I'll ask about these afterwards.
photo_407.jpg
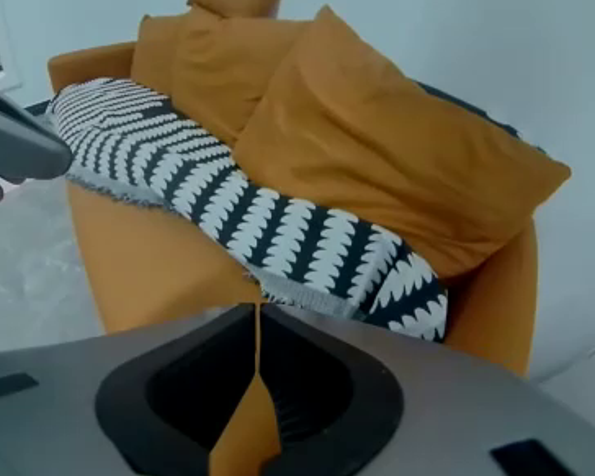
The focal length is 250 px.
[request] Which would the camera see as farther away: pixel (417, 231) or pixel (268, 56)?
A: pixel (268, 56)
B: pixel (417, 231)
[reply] A
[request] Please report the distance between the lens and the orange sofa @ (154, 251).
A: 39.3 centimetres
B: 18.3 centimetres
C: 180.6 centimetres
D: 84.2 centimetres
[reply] A
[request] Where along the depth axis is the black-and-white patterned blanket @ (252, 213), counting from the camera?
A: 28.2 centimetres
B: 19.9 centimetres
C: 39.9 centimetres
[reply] C
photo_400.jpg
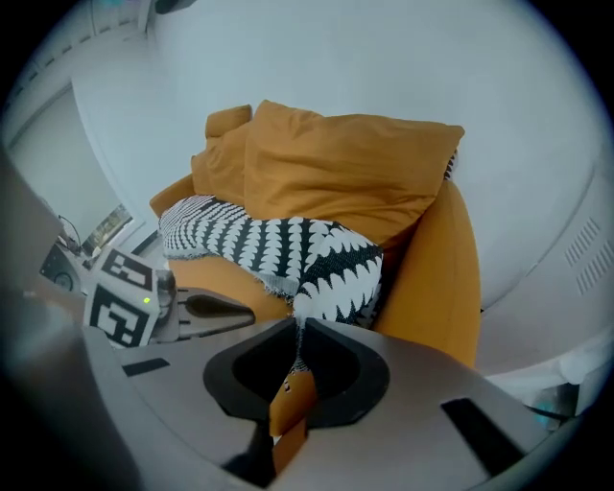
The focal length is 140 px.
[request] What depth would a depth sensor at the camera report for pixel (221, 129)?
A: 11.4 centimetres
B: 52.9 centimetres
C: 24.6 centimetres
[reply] B
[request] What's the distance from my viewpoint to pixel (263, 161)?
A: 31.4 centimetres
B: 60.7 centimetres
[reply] A
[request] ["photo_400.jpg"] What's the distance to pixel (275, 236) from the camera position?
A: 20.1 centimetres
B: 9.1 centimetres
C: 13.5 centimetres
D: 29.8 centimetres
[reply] D
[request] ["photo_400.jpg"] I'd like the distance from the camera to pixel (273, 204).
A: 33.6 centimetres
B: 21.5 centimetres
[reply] A
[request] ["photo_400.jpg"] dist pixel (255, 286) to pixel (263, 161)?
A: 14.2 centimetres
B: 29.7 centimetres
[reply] B
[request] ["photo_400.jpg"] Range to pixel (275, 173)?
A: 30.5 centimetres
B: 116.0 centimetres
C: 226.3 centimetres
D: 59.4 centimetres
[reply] A
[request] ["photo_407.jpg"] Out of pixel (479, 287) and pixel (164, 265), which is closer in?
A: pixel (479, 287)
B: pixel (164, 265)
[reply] A
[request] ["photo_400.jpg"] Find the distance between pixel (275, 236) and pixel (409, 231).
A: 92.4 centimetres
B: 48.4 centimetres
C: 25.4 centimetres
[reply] C
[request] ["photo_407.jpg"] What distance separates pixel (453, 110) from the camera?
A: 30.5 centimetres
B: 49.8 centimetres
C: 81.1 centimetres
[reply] A
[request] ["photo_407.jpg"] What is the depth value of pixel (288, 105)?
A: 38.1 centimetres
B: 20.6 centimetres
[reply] A
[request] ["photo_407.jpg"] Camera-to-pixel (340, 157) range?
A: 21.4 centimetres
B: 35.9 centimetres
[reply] B
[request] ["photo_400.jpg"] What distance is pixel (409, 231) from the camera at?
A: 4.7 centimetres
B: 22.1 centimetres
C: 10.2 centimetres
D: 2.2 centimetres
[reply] B
